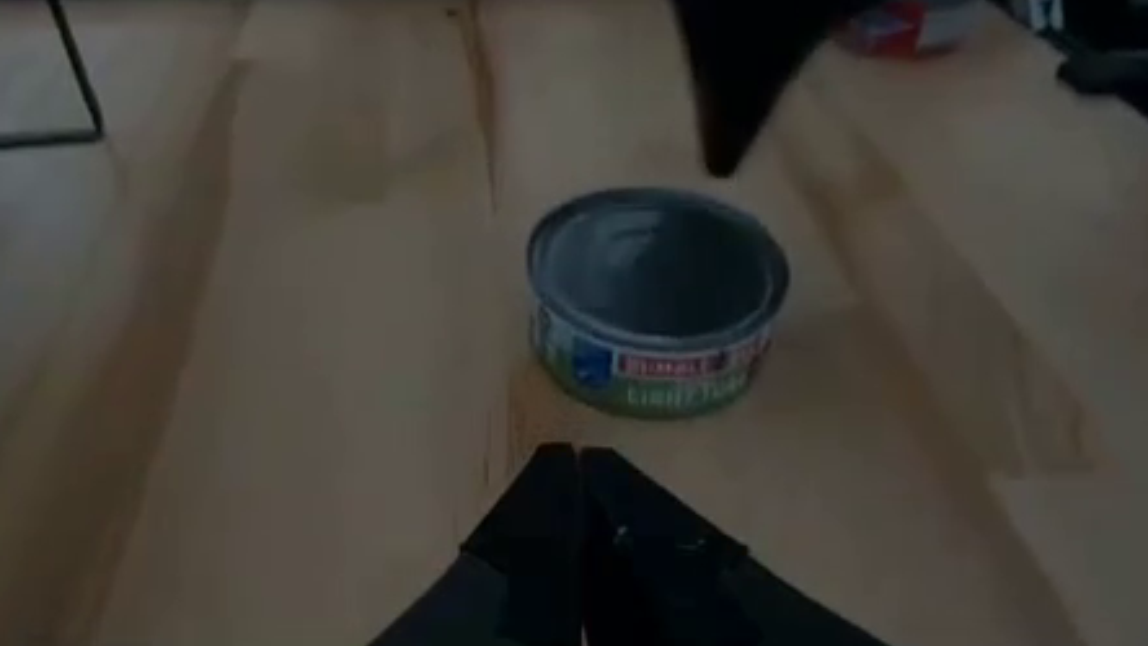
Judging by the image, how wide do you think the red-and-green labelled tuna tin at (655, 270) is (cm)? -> 7.5 cm.
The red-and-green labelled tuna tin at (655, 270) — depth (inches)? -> 10.9 in.
